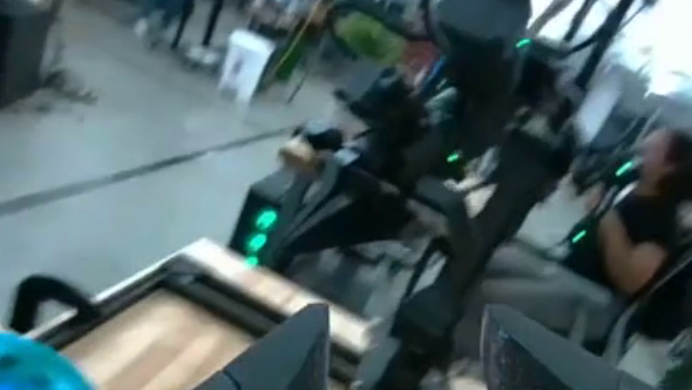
- Report the depth value at the surface at <367, 166>.
- around 0.39 m
- what depth is the surface at <198, 234> at
- around 2.79 m
- Give me the direct distance from the surface at <359, 239> to the surface at <198, 234>.
- around 2.52 m
- The surface at <272, 223> or the surface at <359, 239>, which one's closer?
- the surface at <359, 239>
- depth from camera for the surface at <370, 133>
- around 0.40 m
- What depth does the camera see the surface at <359, 27> at?
- around 1.89 m
- How far off is the surface at <38, 25> from whoever took this picture?
- around 3.46 m
